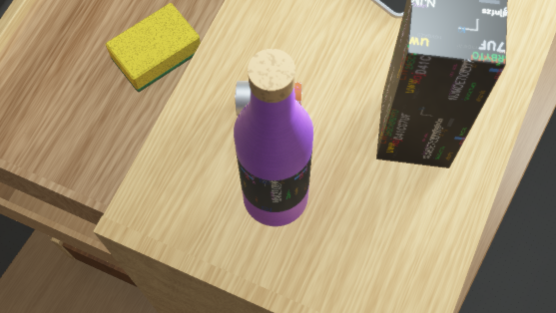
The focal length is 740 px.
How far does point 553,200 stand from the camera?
204.3cm

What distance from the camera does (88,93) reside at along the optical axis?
2.757 ft

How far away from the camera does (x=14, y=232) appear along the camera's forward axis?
6.624 ft

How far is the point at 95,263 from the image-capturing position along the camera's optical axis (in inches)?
41.16

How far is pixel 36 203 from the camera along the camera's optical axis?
3.322 ft

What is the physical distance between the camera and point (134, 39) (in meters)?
0.829

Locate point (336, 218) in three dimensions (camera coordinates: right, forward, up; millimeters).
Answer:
(53, 672, -57)

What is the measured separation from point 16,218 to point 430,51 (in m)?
0.672

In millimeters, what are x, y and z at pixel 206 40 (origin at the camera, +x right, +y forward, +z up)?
(-72, 747, 116)

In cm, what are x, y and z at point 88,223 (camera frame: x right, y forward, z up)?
(-25.6, 100.1, -9.1)

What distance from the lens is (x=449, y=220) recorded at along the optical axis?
67.0 cm

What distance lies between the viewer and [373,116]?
71.2 cm

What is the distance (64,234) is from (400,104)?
1.714 feet

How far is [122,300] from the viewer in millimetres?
1085
